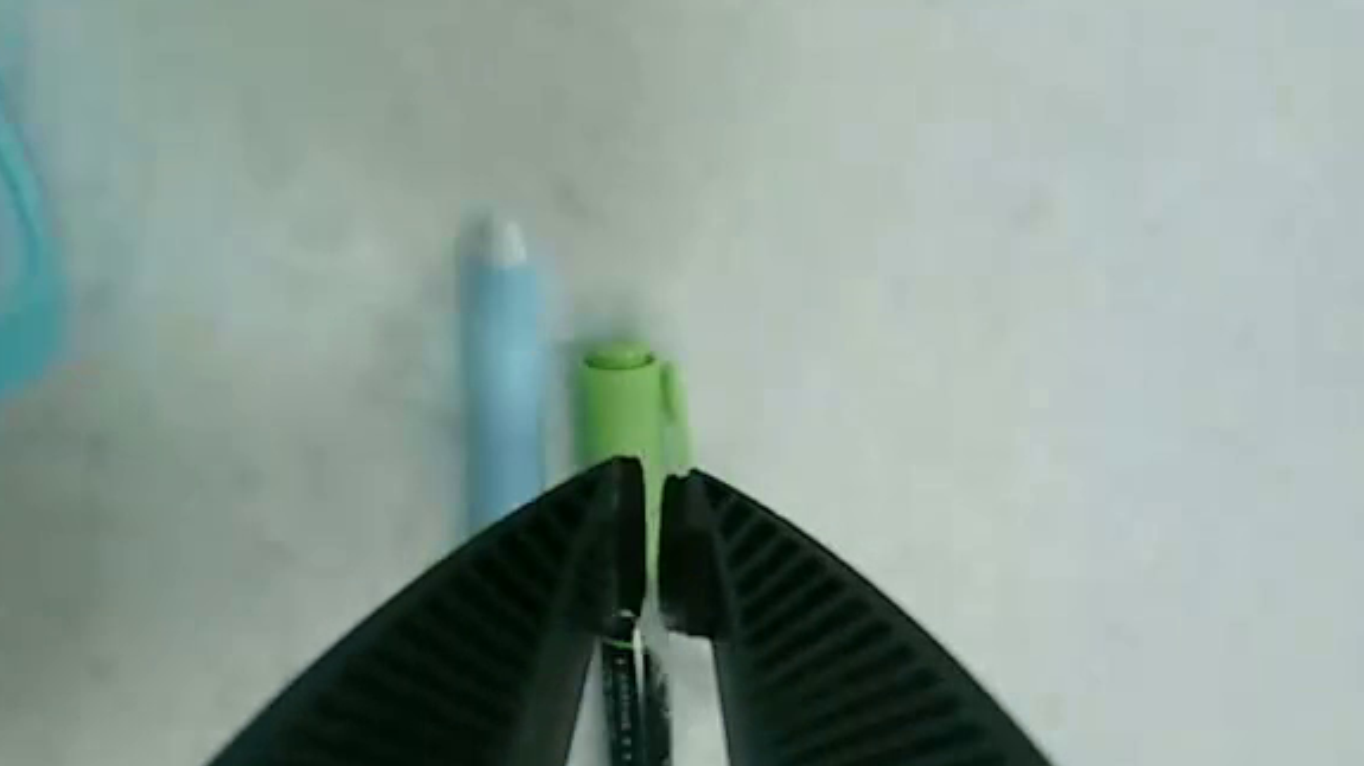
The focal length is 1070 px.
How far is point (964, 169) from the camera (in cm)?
15.5
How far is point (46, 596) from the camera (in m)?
0.160
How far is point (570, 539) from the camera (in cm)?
11.7
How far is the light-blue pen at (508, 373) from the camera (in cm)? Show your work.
Actual size ≈ 1.2 cm
Edges: (462, 375), (543, 372)
Size in pixels = √((543 - 462)² + (375 - 372)²) = 81 px
Depth = focal length · actual size / size in pixels = 1070 · 1.2 / 81 = 15.9 cm
